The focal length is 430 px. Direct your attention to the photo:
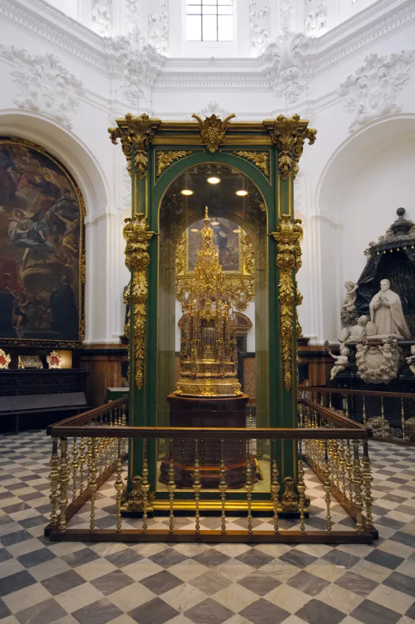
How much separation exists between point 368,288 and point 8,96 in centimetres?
951

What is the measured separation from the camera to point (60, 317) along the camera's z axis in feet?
35.8

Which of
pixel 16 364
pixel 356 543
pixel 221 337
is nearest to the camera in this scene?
pixel 356 543

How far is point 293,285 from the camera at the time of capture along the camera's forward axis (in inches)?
183

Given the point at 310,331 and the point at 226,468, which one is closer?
the point at 226,468

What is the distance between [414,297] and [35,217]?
931 cm

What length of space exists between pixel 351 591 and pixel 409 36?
11121 millimetres

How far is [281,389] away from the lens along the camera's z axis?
4.64m

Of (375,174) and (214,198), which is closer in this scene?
(214,198)

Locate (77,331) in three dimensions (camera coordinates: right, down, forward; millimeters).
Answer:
(-3389, 501, 11227)

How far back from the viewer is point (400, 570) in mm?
3387

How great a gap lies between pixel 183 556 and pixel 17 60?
1051 centimetres

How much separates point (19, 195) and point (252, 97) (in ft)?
22.5

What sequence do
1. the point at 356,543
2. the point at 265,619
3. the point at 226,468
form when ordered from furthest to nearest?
the point at 226,468 → the point at 356,543 → the point at 265,619

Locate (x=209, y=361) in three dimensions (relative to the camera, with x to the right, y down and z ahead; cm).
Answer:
(2, 63, 554)

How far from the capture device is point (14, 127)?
1023cm

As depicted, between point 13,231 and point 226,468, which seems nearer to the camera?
point 226,468

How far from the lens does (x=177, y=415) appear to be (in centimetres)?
511

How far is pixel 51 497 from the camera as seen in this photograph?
12.9 ft

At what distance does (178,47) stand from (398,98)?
649cm

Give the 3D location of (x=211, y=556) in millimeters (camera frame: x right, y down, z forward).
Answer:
(30, 2056, 3609)

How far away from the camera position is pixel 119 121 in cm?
469

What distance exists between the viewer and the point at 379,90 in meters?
10.1
